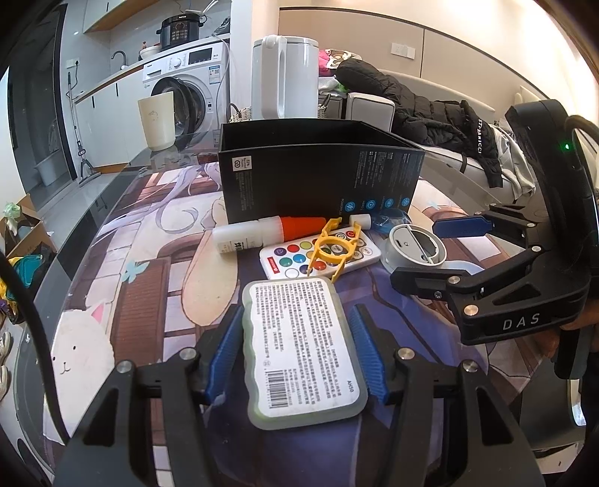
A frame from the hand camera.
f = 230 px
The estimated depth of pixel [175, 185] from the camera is 10.2 in.
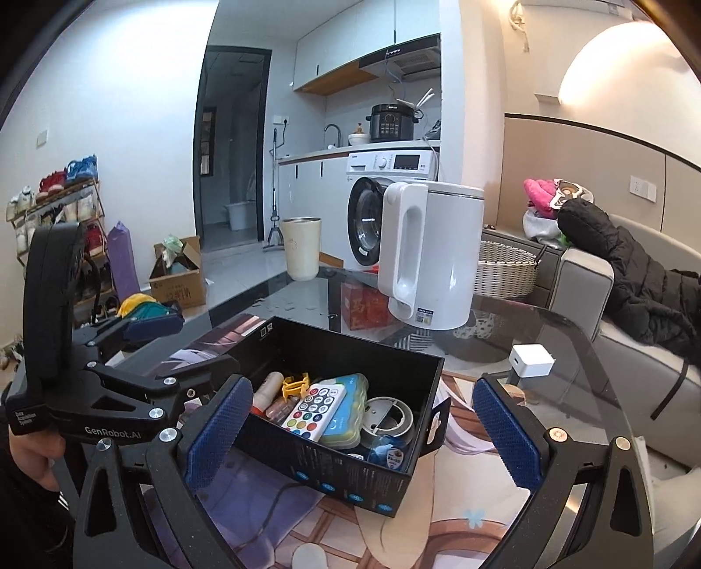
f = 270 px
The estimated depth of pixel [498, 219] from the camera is 55.9 in.
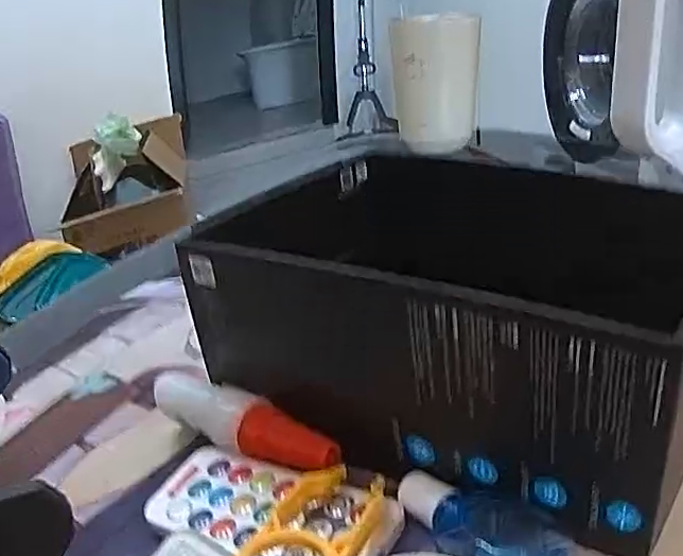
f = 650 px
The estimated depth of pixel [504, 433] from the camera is 6.5 in.
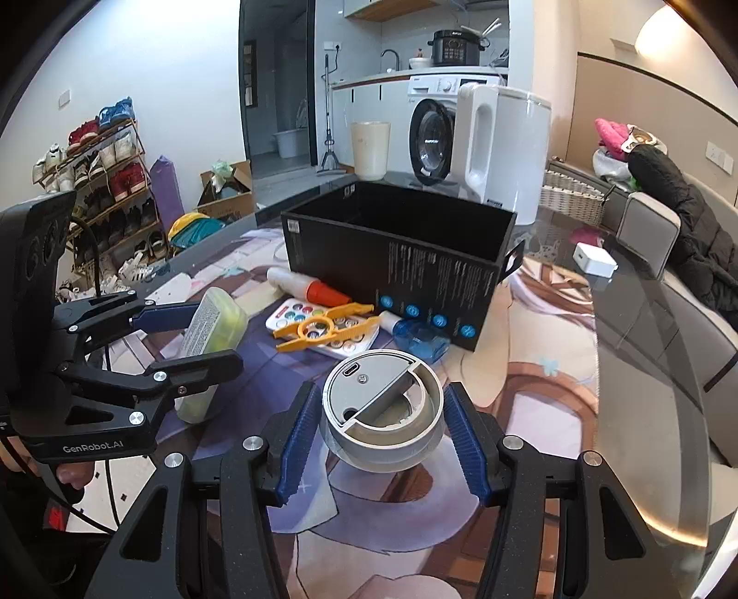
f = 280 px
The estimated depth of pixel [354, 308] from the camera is 8.5 in.
